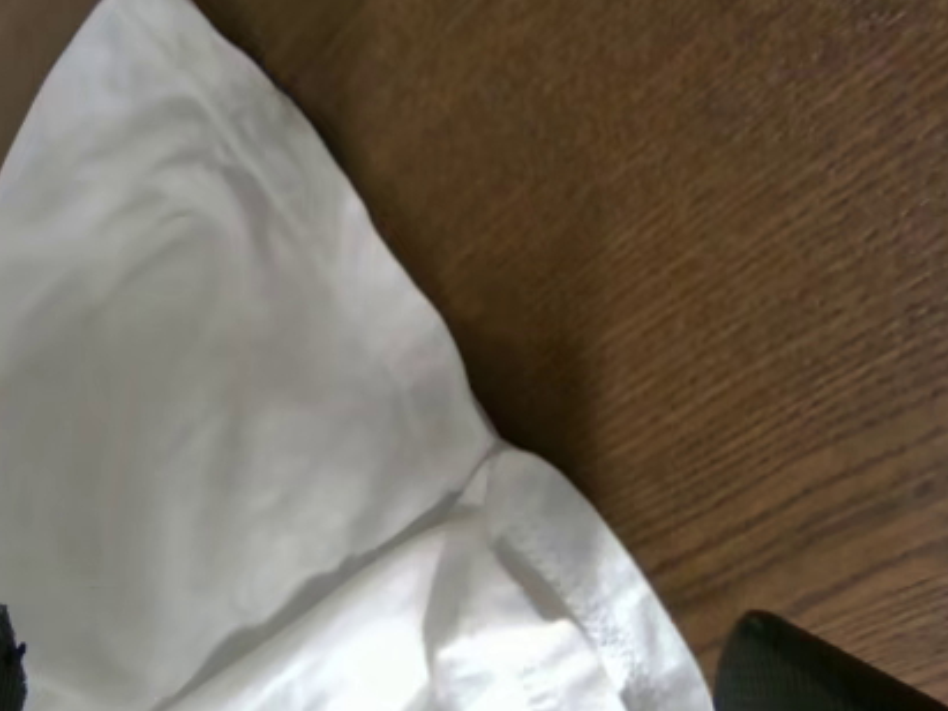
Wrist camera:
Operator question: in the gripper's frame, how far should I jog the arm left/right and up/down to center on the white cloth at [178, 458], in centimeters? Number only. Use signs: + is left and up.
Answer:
(5.8, -4.7)
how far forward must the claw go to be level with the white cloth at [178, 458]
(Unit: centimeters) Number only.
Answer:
12.3
